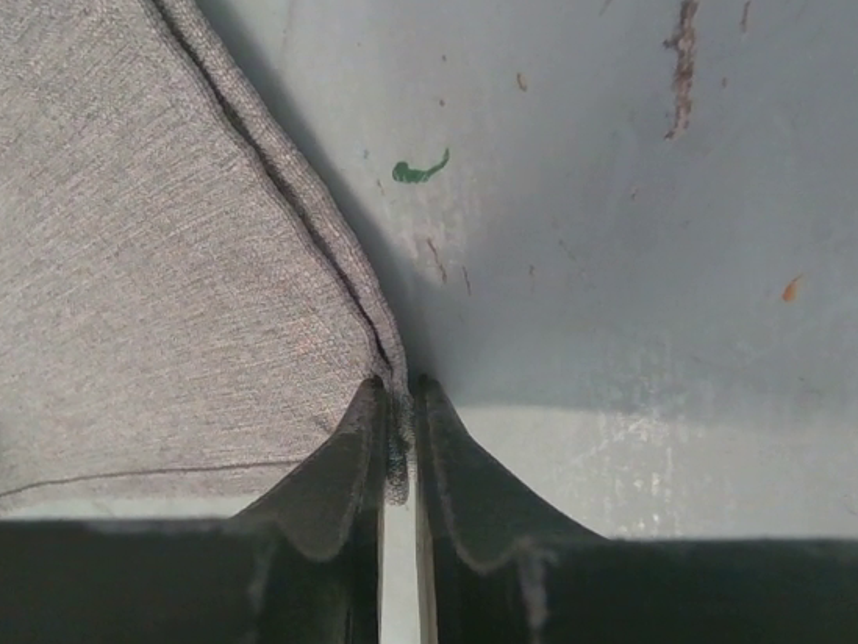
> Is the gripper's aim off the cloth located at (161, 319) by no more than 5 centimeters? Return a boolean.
False
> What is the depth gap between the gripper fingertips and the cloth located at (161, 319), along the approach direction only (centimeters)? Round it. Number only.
3
